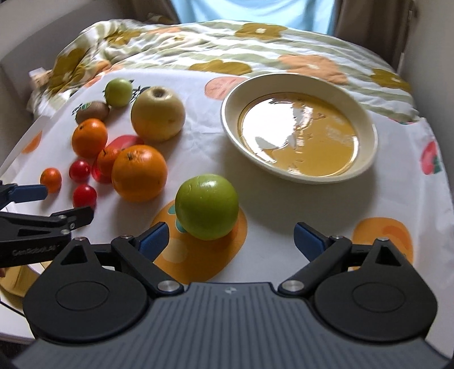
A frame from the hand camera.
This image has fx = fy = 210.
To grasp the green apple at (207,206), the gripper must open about 5.1 cm.
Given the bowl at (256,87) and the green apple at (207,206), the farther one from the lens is the bowl.
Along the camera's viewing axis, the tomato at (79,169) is 21.7 cm out.
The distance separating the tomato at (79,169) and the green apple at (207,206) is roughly 18.3 cm.
